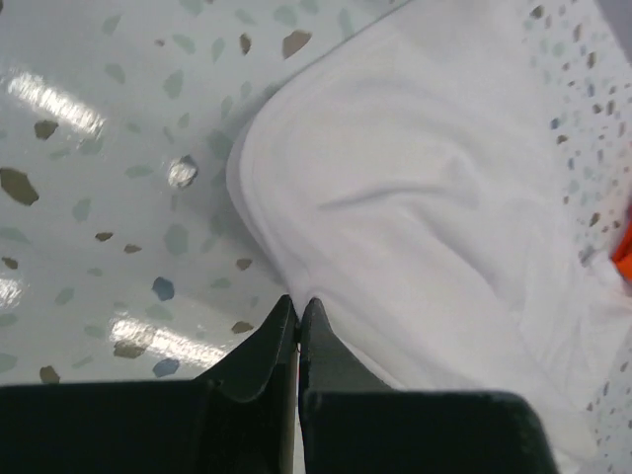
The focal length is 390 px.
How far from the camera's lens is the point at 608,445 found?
22.39 inches

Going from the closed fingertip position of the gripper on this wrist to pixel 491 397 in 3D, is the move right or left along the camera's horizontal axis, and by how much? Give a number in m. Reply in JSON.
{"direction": "right", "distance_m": 0.023}

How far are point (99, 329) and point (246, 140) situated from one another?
145mm

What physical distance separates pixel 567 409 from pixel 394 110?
42.3 centimetres

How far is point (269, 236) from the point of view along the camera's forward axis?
0.264 m

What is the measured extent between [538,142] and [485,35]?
4.99 inches

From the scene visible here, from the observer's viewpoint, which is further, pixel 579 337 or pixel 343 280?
pixel 579 337

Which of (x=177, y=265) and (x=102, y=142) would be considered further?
(x=177, y=265)

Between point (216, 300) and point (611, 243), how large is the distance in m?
0.523

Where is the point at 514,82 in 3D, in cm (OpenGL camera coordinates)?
(19.1, 15.6, -37.8)

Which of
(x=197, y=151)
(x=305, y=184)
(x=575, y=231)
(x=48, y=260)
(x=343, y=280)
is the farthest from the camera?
(x=575, y=231)

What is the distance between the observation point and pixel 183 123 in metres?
0.233

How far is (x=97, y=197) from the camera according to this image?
215mm

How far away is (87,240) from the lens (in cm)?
21.5

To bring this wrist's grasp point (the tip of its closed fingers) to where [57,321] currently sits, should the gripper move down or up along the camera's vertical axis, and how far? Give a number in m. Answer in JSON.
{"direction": "down", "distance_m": 0.021}

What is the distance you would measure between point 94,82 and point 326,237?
0.170 meters

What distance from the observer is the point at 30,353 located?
0.207 metres

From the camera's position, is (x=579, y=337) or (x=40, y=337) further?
(x=579, y=337)

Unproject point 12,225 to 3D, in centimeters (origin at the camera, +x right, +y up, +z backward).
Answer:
(-16.1, 0.8, -19.8)

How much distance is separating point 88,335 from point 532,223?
1.346 ft

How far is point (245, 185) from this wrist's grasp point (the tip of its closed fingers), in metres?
0.128

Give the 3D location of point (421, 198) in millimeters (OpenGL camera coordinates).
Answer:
(82, 34, -320)

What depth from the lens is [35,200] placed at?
201 mm

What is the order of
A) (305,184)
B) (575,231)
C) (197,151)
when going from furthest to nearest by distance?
1. (575,231)
2. (305,184)
3. (197,151)

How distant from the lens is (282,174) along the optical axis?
0.264 meters

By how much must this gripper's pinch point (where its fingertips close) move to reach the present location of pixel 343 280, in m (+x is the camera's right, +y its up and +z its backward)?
(0.024, -0.007, -0.145)

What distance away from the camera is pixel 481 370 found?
1.237ft
